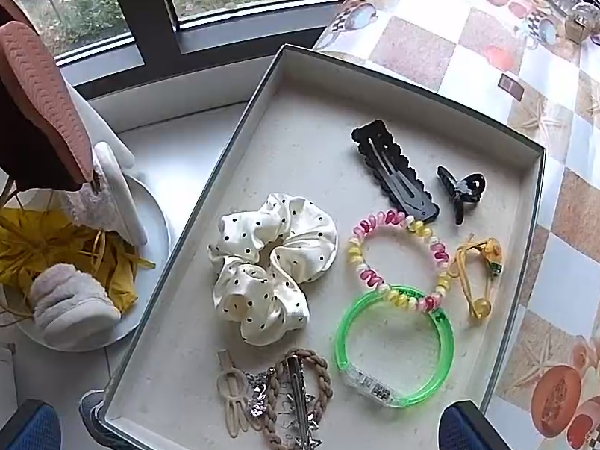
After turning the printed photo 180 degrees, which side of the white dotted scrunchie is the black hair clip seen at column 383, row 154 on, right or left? Left
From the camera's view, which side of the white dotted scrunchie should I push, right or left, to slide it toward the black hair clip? Left
